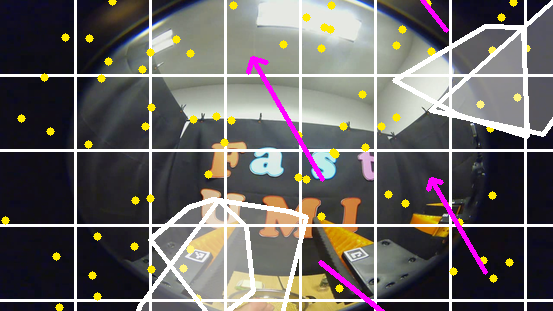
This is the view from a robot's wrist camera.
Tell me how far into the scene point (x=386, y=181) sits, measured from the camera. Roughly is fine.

792 mm.

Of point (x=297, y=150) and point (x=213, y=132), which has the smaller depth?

Point (x=297, y=150).

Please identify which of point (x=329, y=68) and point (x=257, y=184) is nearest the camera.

Point (x=257, y=184).

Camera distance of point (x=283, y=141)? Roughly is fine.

1092 mm.

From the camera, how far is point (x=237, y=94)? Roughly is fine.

2688 mm.

